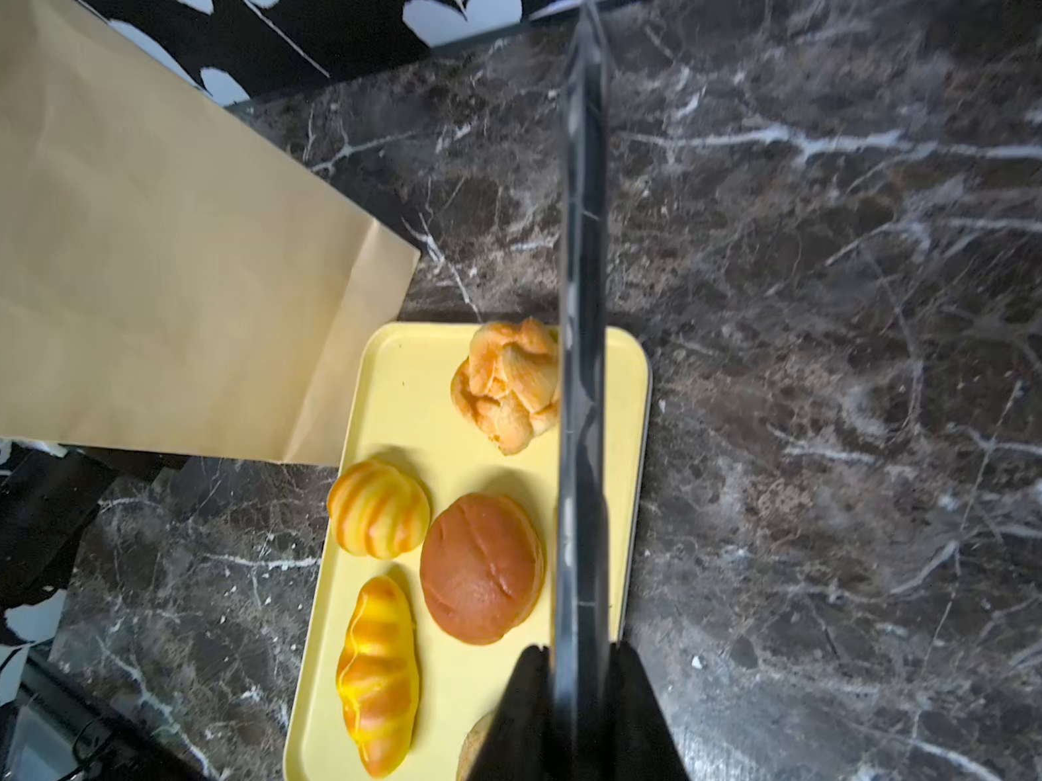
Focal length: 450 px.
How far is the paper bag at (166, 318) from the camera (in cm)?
27.4
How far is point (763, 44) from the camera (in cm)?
32.8
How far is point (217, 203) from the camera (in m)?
0.287
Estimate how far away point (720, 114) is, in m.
0.332
